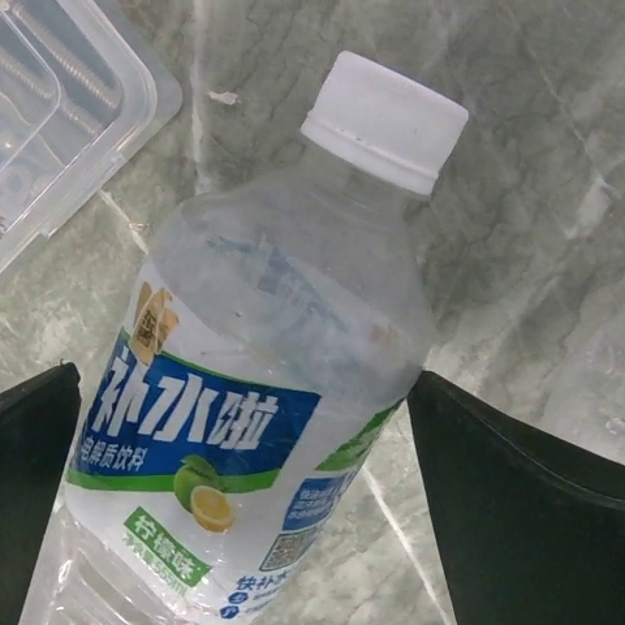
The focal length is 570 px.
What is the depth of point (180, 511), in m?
0.13
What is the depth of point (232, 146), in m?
0.16
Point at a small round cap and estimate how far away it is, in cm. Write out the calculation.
Location: (384, 123)
Edge pixels: (321, 92), (448, 156)
Span in the image = sqrt((448 - 321)^2 + (156 - 92)^2) = 142 px
Actual span ≈ 3.0 cm
Depth = focal length * actual span / span in the image = 570 * 3.0 / 142 = 12.0 cm
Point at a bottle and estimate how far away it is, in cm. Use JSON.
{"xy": [274, 344], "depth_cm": 11.5}
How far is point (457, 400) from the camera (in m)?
0.12
